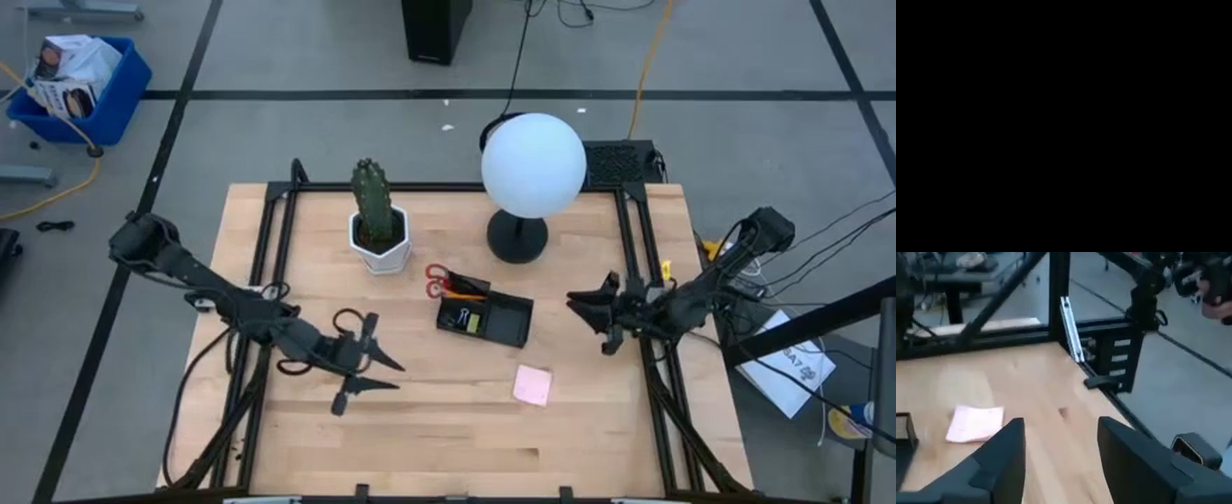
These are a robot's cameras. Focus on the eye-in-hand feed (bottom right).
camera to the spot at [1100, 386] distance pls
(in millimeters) About 521 mm
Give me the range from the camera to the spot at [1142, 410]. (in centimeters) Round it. About 185 cm
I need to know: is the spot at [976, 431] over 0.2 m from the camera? Yes
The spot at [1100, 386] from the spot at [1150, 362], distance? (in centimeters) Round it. About 198 cm
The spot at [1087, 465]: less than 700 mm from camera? Yes
